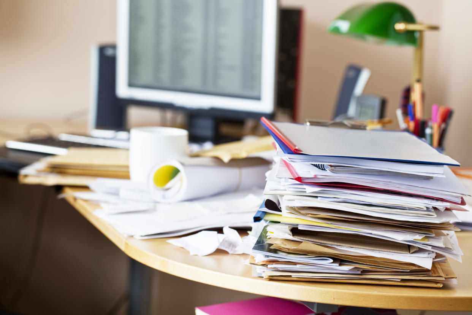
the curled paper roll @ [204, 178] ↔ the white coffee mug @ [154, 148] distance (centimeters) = 12
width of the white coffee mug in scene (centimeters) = 7
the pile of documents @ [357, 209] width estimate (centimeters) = 26
